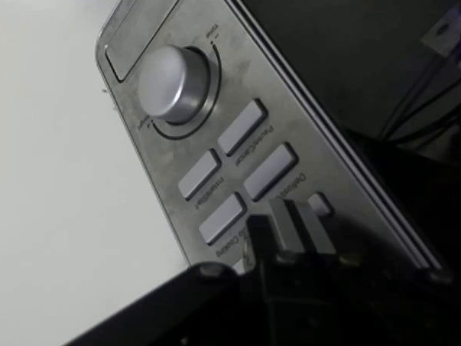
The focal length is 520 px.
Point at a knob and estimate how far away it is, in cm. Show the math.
Location: (172, 85)
Opposite edges: (168, 124), (178, 47)
Size in pixels = sqrt((178 - 168)**2 + (124 - 47)**2) = 78 px
Real size ~ 3.1 cm
Distance = focal length * real size / size in pixels = 520 * 3.1 / 78 = 20.7 cm
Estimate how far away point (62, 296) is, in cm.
52.7
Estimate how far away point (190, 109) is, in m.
0.210
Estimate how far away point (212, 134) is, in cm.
20.4
